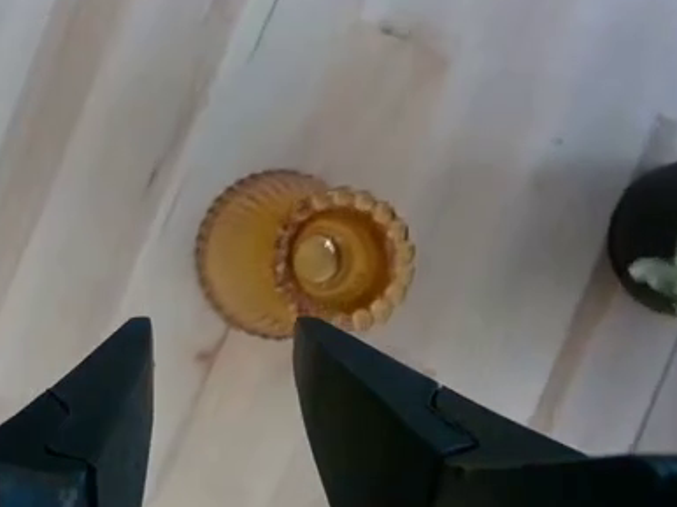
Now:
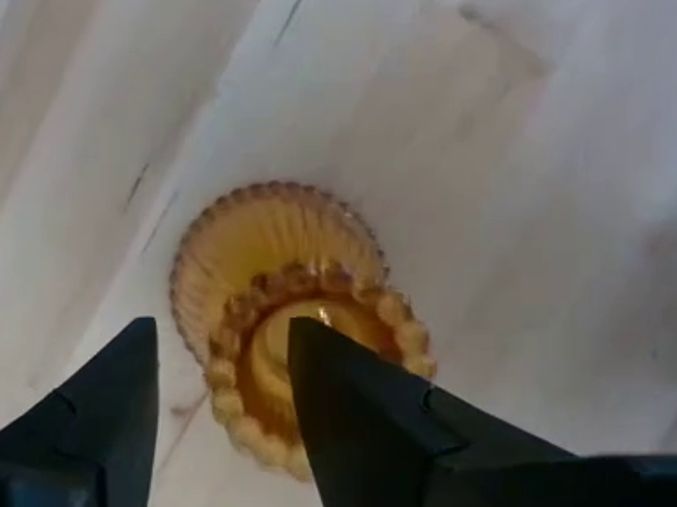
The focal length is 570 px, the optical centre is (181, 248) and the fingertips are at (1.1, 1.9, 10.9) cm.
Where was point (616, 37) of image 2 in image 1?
[491, 40]
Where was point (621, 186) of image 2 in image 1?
[509, 143]
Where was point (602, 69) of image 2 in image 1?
[484, 63]
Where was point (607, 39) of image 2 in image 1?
[485, 42]
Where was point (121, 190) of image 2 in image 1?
[140, 183]
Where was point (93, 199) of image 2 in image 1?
[118, 193]
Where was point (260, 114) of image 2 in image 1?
[243, 116]
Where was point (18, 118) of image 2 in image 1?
[52, 133]
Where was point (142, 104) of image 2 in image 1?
[152, 115]
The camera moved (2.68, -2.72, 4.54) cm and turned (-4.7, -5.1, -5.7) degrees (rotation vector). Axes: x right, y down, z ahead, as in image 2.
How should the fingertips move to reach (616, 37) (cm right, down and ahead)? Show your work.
Same point in image 1: (491, 40)
Lens distortion: small
Without the rotation = (491, 40) rotated by (4.7, 5.1, 5.7) degrees = (596, 9)
Parallax in y = 9 - 37 = -28 px
Pixels from centre = 9 - 248 = -239 px
Depth = (focal length · move down - pixels from centre · move ahead) / parallax = (570 · (-2.72) - (-239) · 4.54) / (-28) = (-1550.4 - (-1085.06)) / (-28) = -465.34 / (-28) = 16.6 cm
Right of the camera ≈ 13.0 cm
Down from the camera ≈ -6.3 cm
From the fingertips = (right, down, depth) - fingertips = (13.0, -6.3, 16.6) - (1.1, 1.9, 10.9) = (11.9, -8.2, 5.7) cm
Between the fingers? no
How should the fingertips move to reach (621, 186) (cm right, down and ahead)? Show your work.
Same point in image 1: (509, 143)
Lens distortion: small
Without the rotation = (509, 143) rotated by (4.7, 5.1, 5.7) degrees = (599, 125)
Parallax in y = 125 - 186 = -61 px
Pixels from centre = 125 - 248 = -123 px
Depth = (focal length · move down - pixels from centre · move ahead) / parallax = (570 · (-2.72) - (-123) · 4.54) / (-61) = (-1550.4 - (-558.42)) / (-61) = -991.98 / (-61) = 16.3 cm
Right of the camera ≈ 12.8 cm
Down from the camera ≈ -1.8 cm
From the fingertips = (right, down, depth) - fingertips = (12.8, -1.8, 16.3) - (1.1, 1.9, 10.9) = (11.7, -3.7, 5.4) cm
Between the fingers? no
